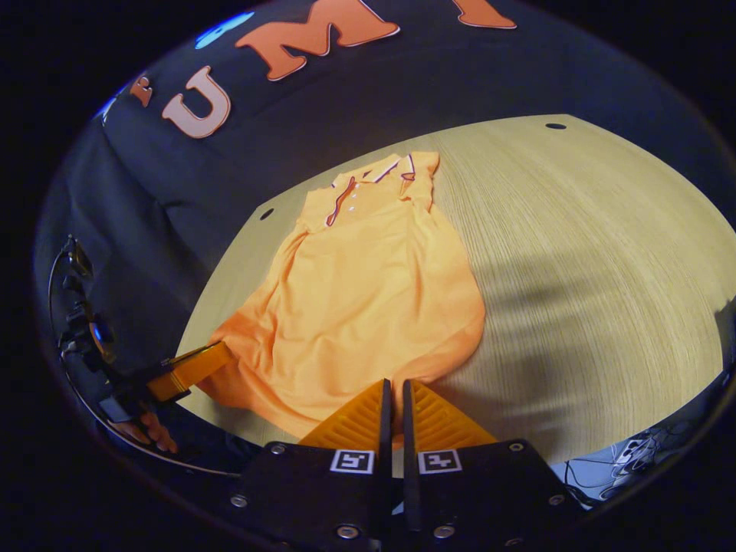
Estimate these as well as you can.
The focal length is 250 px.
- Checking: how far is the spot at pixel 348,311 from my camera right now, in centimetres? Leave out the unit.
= 24.4
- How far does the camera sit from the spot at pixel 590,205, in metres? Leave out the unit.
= 0.186
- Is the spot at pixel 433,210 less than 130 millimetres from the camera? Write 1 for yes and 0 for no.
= 0
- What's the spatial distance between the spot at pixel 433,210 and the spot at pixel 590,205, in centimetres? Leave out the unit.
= 20.3
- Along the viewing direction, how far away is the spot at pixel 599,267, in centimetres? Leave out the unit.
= 14.7
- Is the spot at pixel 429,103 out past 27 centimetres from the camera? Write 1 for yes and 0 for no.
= 1
